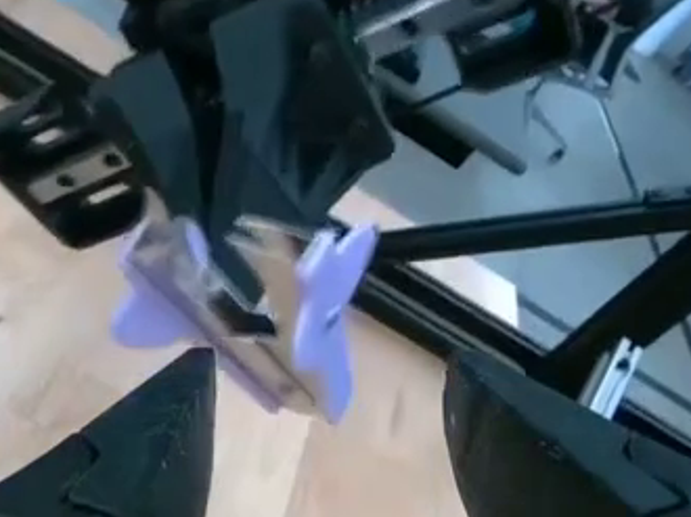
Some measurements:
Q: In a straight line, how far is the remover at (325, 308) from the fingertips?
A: 0.017 metres
